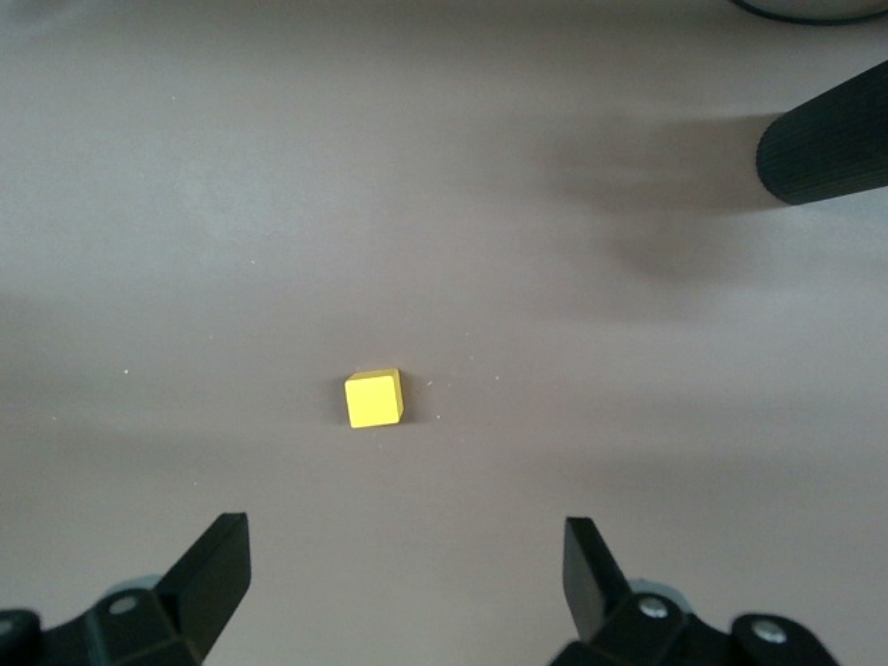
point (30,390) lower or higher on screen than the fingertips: Higher.
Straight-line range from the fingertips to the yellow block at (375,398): 15in.
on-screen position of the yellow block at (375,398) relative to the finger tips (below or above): Above.
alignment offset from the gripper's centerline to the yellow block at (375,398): 2in left, then 2in down.
